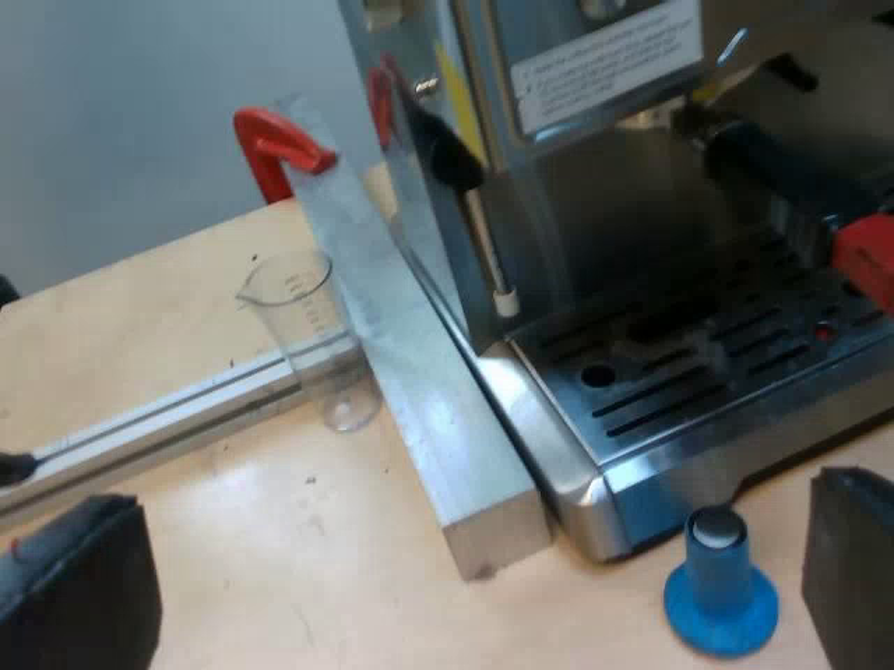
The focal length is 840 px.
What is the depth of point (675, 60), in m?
0.295
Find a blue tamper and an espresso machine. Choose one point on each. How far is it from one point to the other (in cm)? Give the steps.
Blue tamper: at (720, 586), depth ~ 35.9 cm
Espresso machine: at (615, 237), depth ~ 47.2 cm
Gap in the image plane ~ 16.5 cm
Depth gap = 47.2 - 35.9 = 11.3 cm
Straight-line distance = sqrt(gap in the image plane**2 + depth gap**2) = sqrt(16.5**2 + 11.3**2) = 20.0 cm
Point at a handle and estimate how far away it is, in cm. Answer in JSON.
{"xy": [775, 168], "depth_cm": 30.7}
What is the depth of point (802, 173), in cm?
30.2
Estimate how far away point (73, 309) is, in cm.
71.9
